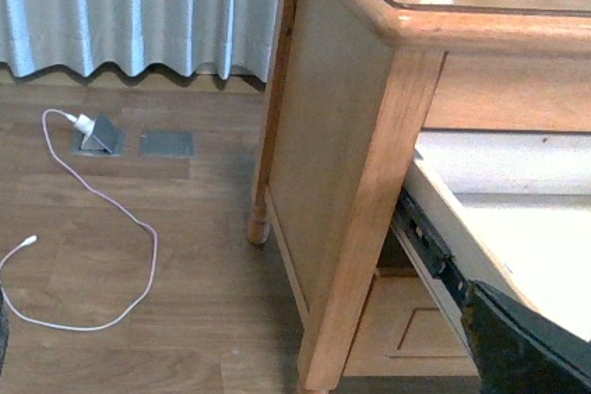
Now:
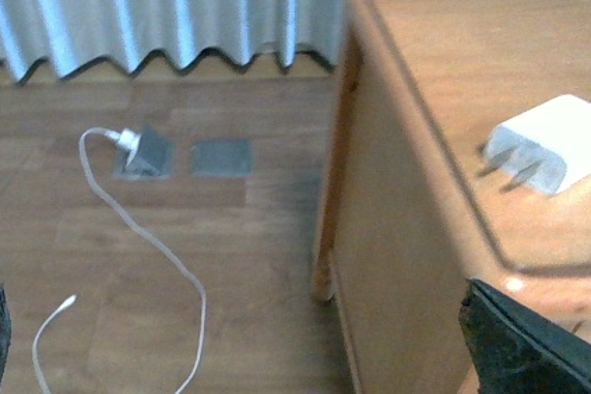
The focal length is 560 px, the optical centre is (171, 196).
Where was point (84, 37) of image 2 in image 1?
[44, 43]
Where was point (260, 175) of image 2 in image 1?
[202, 158]
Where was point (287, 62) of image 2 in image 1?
[224, 76]
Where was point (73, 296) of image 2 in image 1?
[33, 237]
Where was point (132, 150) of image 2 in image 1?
[87, 132]
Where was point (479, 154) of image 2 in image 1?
out of view
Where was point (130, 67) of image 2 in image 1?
[85, 73]
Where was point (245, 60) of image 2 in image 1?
[188, 73]
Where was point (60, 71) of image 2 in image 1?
[19, 72]
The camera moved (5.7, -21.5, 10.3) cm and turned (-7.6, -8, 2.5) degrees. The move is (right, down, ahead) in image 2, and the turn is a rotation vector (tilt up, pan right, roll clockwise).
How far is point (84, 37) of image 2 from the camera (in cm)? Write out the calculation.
Match in image 1: (44, 43)
Lens distortion: small
Without the rotation = (44, 43) rotated by (7.6, 8, -2.5) degrees = (112, -32)
Shift in y = -32 - 37 = -69 px
Pixels from centre = -32 - 196 = -228 px
Depth = (focal length × move down - pixels from centre × move ahead) / shift = (560 × (-21.5) - (-228) × 10.3) / (-69) = (-12040 - (-2348.4)) / (-69) = -9691.6 / (-69) = 140.5 cm
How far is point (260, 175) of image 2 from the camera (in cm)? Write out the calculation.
Match in image 1: (202, 158)
Lens distortion: small
Without the rotation = (202, 158) rotated by (7.6, 8, -2.5) degrees = (280, 78)
Shift in y = 78 - 175 = -97 px
Pixels from centre = 78 - 196 = -118 px
Depth = (focal length × move down - pixels from centre × move ahead) / shift = (560 × (-21.5) - (-118) × 10.3) / (-97) = (-12040 - (-1215.4)) / (-97) = -10824.6 / (-97) = 111.6 cm
